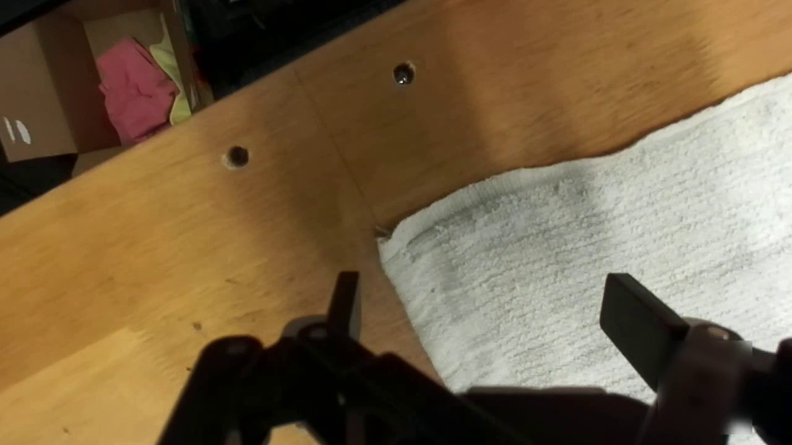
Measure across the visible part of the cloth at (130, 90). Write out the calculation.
True span ≈ 14.4 cm
Edges: (105, 104), (165, 73)
Apparent span = sqrt((165 - 105)^2 + (104 - 73)^2) = 68 px
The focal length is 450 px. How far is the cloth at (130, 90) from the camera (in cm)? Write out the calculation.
Depth = focal length * true span / apparent span = 450 * 14.4 / 68 = 95.3 cm
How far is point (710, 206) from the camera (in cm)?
21.9
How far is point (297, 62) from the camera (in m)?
0.19
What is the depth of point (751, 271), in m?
0.23
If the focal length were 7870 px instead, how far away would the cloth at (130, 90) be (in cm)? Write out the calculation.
Depth = focal length * true span / apparent span = 7870 * 14.4 / 68 = 1666.6 cm
